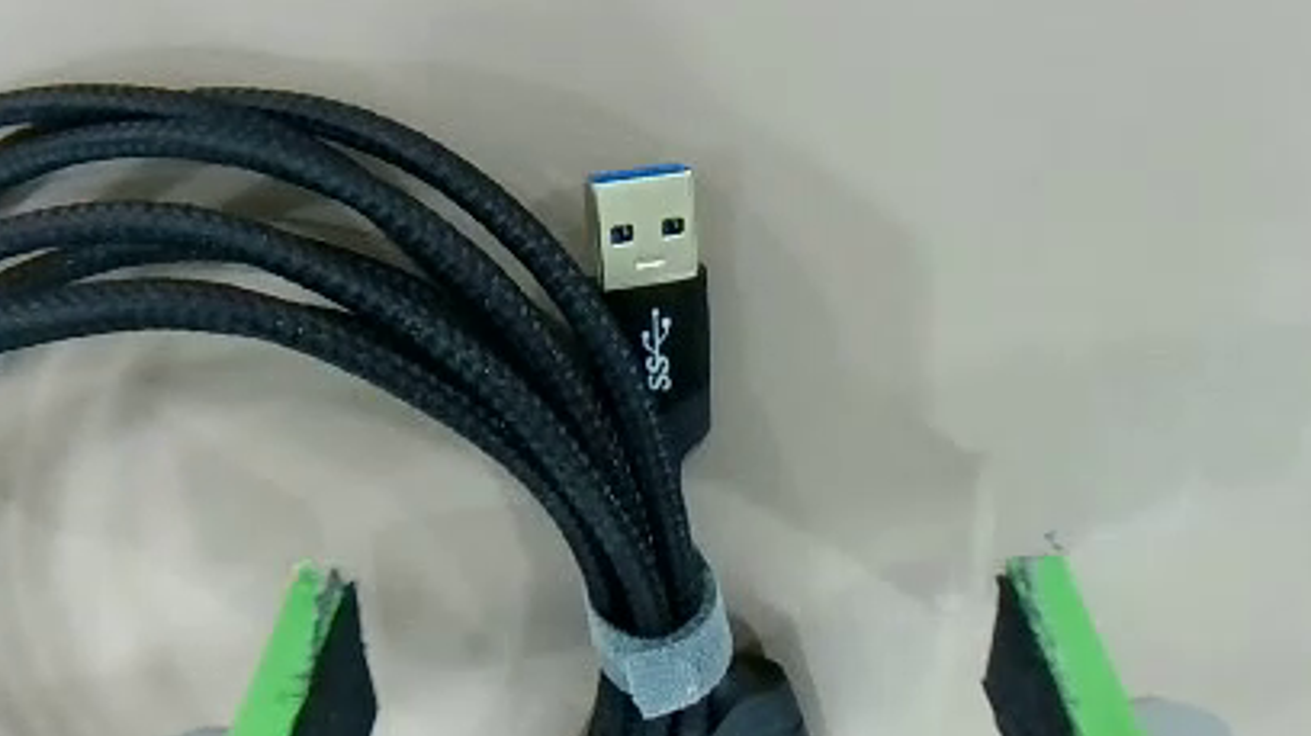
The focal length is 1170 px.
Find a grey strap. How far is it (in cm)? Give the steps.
Location: (663, 654)
Endpoints: (606, 672), (728, 621)
Apparent size = sqrt((728 - 606)^2 + (672 - 621)^2) = 132 px
Actual size ≈ 1.6 cm
Depth = focal length * actual size / apparent size = 1170 * 1.6 / 132 = 14.2 cm
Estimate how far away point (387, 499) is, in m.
0.146
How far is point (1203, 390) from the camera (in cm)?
14.8
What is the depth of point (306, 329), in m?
0.123
